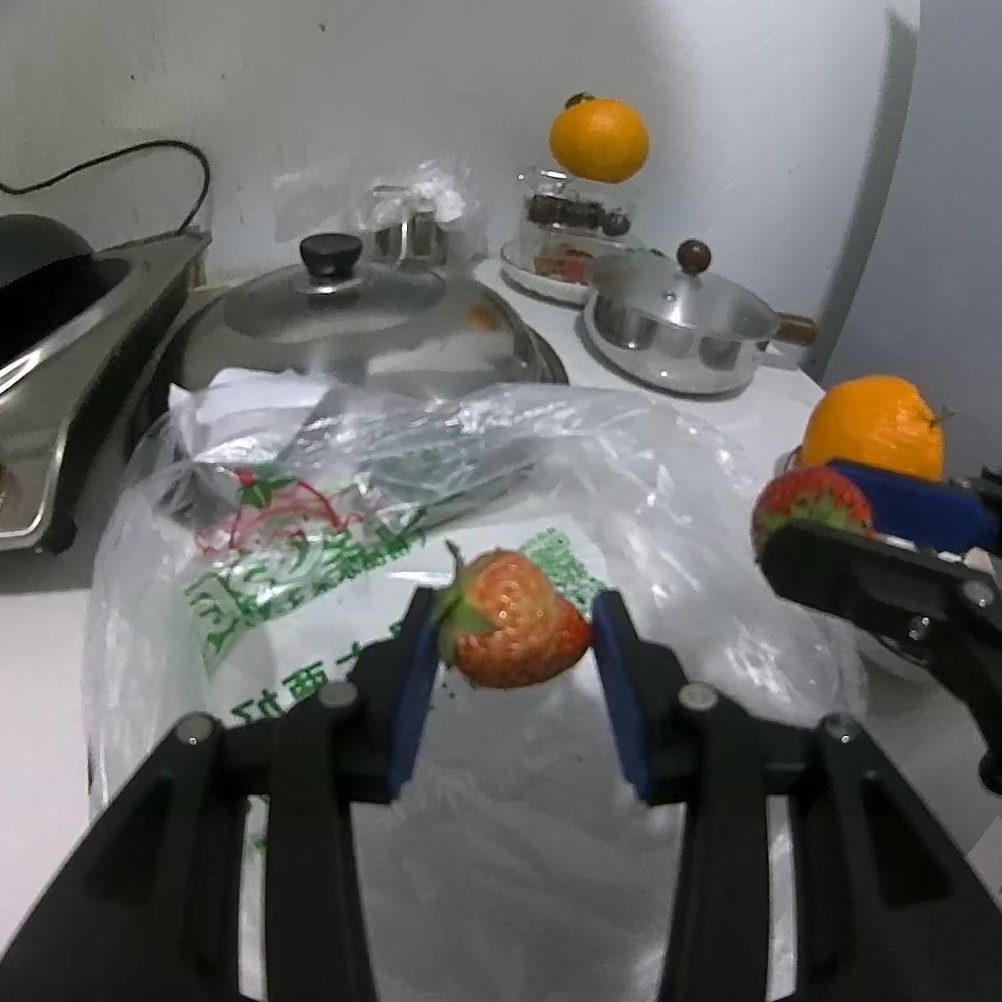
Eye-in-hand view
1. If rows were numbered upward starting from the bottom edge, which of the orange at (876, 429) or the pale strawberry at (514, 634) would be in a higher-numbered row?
the orange
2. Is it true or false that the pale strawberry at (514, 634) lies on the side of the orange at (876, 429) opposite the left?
false
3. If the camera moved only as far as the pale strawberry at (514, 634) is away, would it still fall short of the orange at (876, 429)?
yes
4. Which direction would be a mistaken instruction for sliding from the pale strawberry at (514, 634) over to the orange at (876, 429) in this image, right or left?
left
